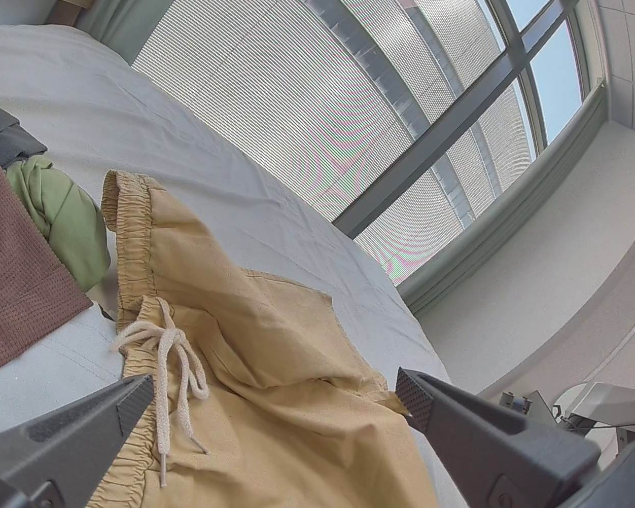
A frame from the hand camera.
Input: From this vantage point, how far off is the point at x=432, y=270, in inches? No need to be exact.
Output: 73in
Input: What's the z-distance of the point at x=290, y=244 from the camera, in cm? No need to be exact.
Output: 62cm
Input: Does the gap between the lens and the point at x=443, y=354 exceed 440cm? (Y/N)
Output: N
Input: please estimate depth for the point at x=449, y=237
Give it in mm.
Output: 1869mm
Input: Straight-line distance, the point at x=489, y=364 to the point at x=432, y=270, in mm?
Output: 818mm
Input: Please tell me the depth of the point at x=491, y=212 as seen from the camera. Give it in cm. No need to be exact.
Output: 172cm
